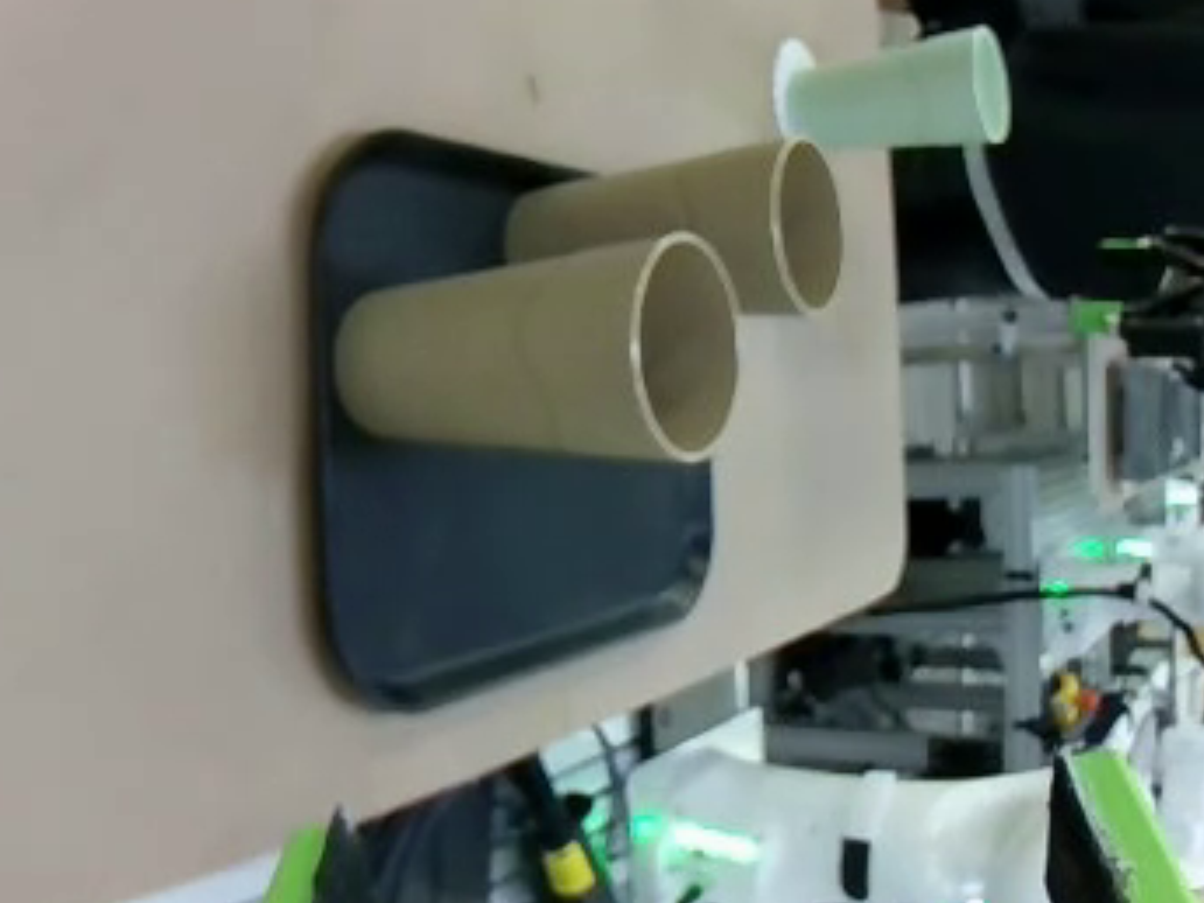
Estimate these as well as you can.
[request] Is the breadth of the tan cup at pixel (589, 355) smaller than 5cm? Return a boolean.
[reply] False
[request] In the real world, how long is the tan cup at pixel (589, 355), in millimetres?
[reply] Somewhere around 169mm.
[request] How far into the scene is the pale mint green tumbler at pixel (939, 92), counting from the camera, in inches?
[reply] About 35.3in.
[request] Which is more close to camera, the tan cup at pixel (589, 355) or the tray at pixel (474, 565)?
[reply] Should be the tan cup.
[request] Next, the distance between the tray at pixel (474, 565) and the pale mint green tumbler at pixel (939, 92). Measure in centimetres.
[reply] I get 50.3cm.
